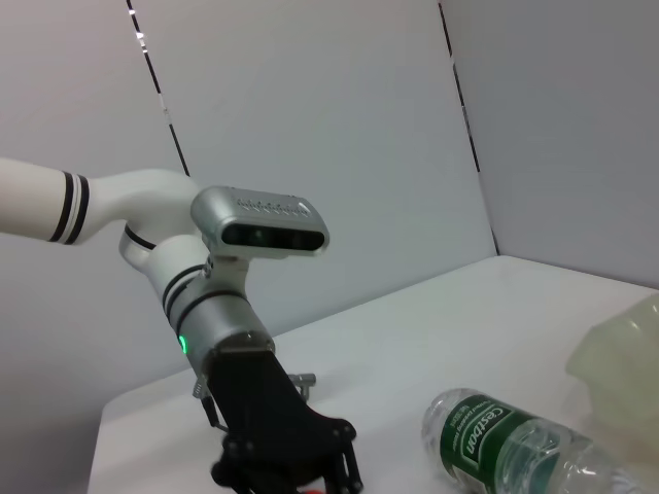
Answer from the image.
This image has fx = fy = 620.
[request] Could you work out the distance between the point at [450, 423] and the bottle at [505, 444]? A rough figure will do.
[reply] 48 mm.
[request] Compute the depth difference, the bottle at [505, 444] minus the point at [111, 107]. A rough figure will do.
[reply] -410 mm.
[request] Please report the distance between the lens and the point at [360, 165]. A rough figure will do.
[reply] 872 mm.
